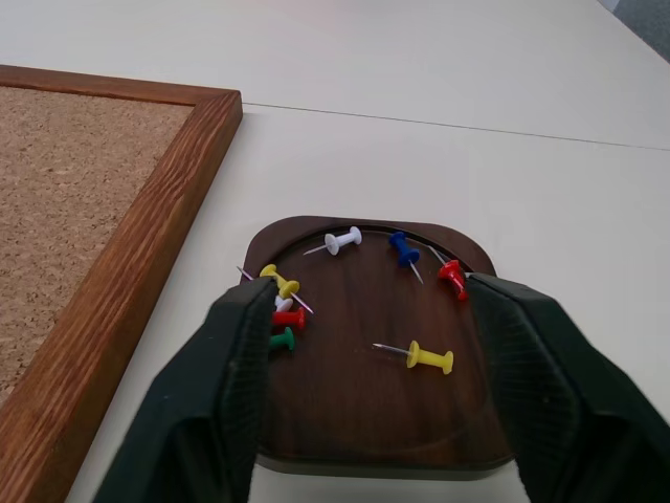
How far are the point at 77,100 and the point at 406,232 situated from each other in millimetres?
183

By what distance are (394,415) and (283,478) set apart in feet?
0.119

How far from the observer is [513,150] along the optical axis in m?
0.231

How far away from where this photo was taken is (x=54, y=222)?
15.4cm

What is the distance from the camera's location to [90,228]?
152 mm

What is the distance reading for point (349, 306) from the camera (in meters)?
0.150

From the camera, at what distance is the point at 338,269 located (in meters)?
0.160

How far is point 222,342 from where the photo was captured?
0.069 m

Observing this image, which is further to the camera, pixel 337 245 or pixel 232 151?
pixel 232 151

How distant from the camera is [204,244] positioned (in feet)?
0.540

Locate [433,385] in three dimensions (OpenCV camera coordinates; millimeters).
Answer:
(33, 42, 130)

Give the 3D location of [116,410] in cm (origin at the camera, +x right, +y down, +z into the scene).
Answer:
(-6.1, 4.6, 11.8)

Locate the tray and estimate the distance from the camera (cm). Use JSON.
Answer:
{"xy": [345, 405], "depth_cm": 12.5}

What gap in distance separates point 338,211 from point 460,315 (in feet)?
0.231

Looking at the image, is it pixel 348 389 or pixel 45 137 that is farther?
pixel 45 137

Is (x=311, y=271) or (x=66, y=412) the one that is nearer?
(x=66, y=412)

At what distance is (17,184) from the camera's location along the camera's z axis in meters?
0.166

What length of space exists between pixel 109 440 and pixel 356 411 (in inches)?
2.72
